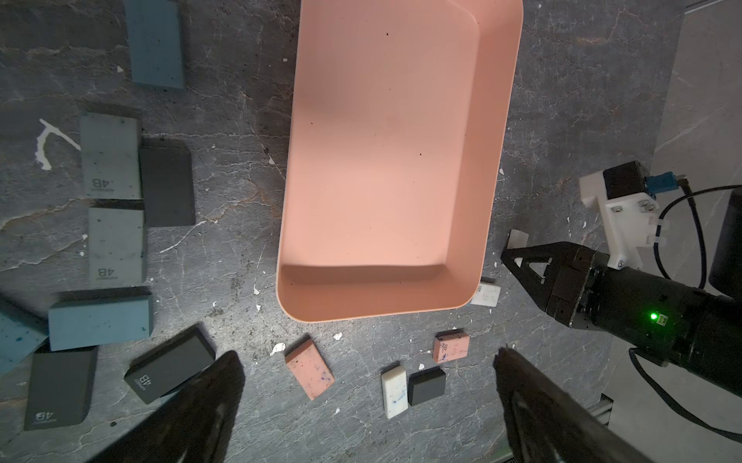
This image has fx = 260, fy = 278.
Q: If the white eraser at <395, 377> and the black eraser at <176, 360> were slid sideways until both sat on one line of sight from the camera, which would block the view of the other, the white eraser at <395, 377> or the black eraser at <176, 360>?
A: the black eraser
Q: If the two were slid sideways, each keeping its distance from the camera, until they overlapped in the picture, which of the black eraser at <176, 360> or the white eraser at <395, 377> would be partly hidden?
A: the white eraser
Q: The black eraser at <176, 360> lands on which side, left or right, if the image is flipped top-to-bottom?
A: left
